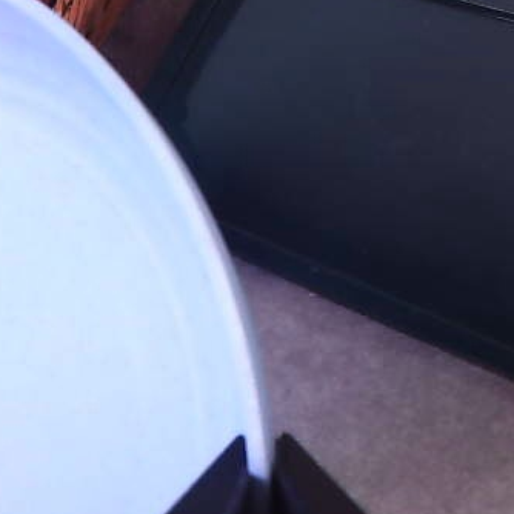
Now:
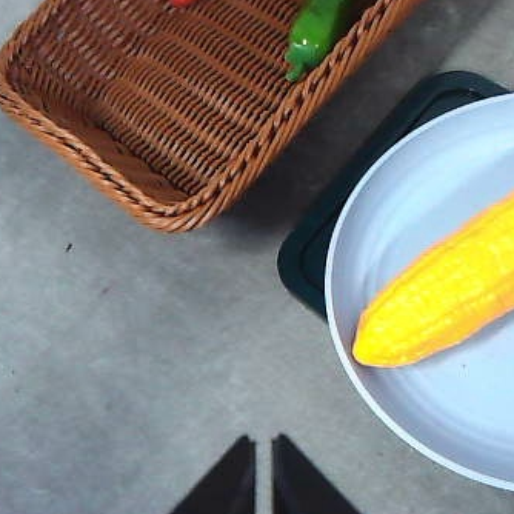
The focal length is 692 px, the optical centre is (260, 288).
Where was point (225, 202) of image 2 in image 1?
hidden
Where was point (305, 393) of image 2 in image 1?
hidden
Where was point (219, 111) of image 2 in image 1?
hidden
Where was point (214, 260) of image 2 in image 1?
hidden
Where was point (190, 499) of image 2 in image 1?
on the gripper
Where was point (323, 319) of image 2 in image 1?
hidden
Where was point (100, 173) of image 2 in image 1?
out of view
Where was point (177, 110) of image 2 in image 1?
out of view
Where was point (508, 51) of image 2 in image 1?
out of view
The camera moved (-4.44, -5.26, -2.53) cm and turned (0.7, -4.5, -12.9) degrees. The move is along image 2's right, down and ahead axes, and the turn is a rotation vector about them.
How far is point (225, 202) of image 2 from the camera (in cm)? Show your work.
Match in image 1: hidden, so can't triangulate
Estimated depth ~ 34.4 cm
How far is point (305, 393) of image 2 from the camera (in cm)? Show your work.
Match in image 1: hidden, so can't triangulate
Estimated depth ~ 36.0 cm
